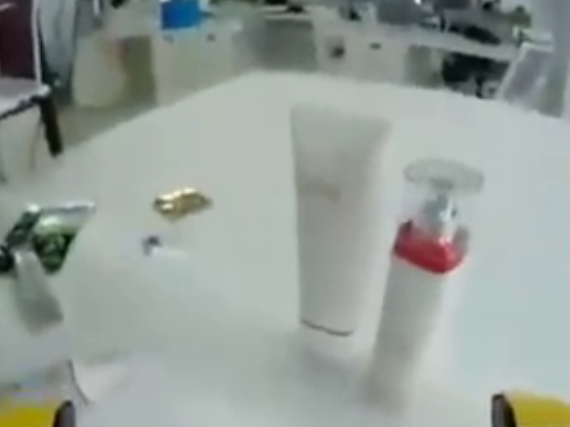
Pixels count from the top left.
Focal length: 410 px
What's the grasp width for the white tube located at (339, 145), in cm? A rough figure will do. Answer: 5 centimetres
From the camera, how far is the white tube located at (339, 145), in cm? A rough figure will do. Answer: 22 centimetres
